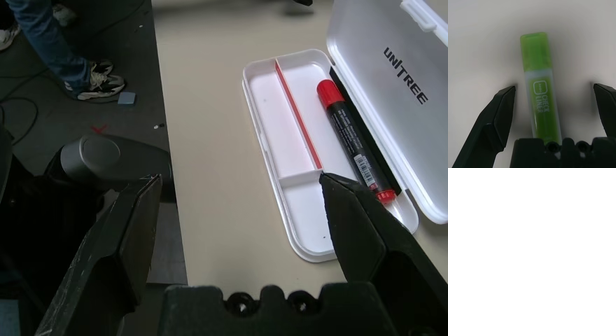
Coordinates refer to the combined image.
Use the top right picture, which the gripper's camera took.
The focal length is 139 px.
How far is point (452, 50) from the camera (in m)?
0.13
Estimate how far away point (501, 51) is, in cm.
12.5
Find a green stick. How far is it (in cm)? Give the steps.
Pixel: (539, 95)
Edge pixels: (526, 91), (553, 87)
Apparent span = sqrt((553 - 526)^2 + (91 - 87)^2) = 27 px
Physical span: about 2.3 cm
Depth = focal length * physical span / apparent span = 139 * 2.3 / 27 = 11.8 cm
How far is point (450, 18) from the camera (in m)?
0.13
